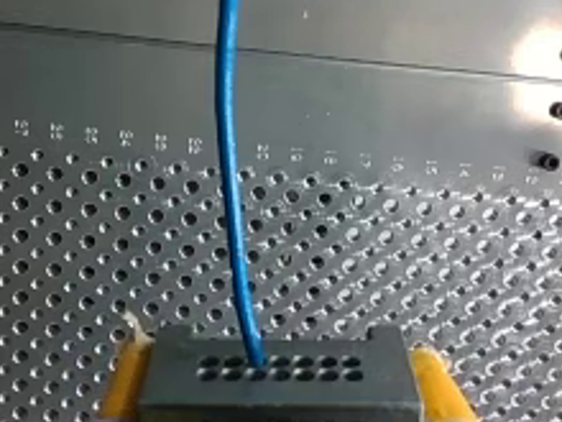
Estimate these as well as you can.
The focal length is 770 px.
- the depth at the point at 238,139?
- 44.8 centimeters from the camera.
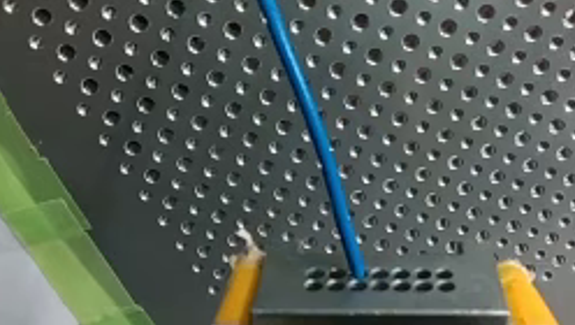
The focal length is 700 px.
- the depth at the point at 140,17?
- 35.6 centimeters from the camera.
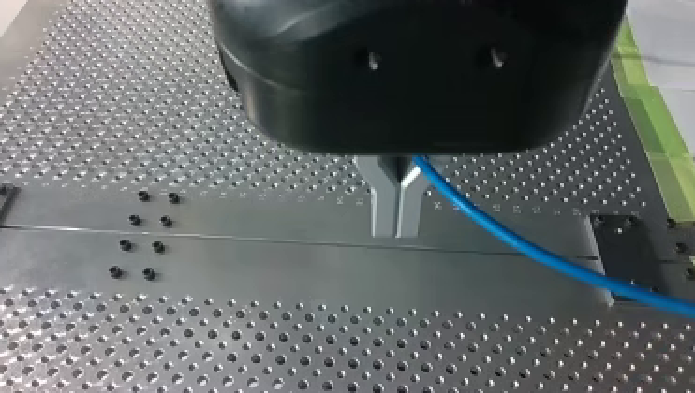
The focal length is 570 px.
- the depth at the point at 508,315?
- 49.8 centimeters from the camera.
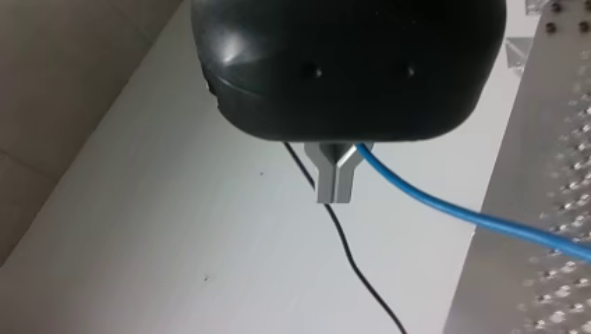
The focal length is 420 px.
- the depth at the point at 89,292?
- 155.0 centimeters from the camera.
